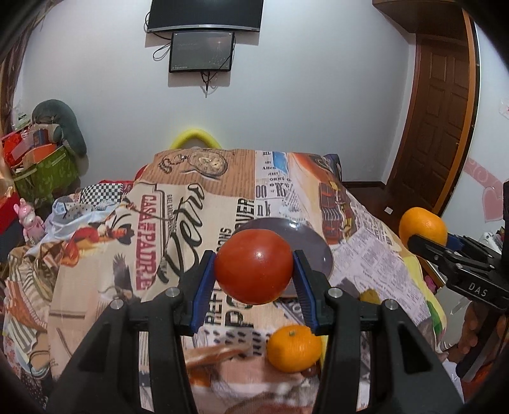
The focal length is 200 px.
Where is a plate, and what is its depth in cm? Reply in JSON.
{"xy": [318, 252], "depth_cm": 36.0}
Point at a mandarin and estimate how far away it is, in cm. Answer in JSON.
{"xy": [293, 348], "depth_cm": 17.0}
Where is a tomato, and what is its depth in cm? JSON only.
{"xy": [254, 267], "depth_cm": 9.4}
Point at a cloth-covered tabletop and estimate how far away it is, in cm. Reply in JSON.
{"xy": [95, 287], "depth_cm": 21.6}
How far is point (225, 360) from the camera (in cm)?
18.8
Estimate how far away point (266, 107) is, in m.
1.279
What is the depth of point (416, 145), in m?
1.451
